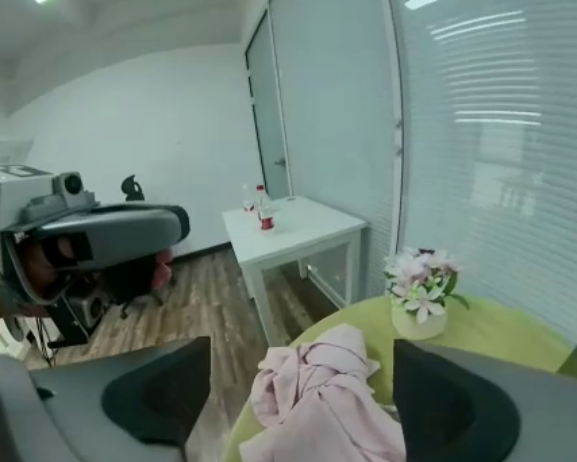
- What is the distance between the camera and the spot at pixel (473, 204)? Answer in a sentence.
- The camera depth at the spot at pixel (473, 204) is 0.47m.
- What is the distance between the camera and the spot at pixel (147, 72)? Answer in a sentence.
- The camera depth at the spot at pixel (147, 72) is 1.72m.
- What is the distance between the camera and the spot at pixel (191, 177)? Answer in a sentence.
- The camera depth at the spot at pixel (191, 177) is 2.31m.
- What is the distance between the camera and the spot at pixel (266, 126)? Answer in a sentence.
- The camera depth at the spot at pixel (266, 126) is 1.94m.
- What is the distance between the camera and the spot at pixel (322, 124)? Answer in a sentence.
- The camera depth at the spot at pixel (322, 124) is 1.07m.
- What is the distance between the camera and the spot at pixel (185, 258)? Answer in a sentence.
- The camera depth at the spot at pixel (185, 258) is 2.59m.
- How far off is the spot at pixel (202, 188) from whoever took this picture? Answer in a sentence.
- By my estimate, the spot at pixel (202, 188) is 2.39m from the camera.
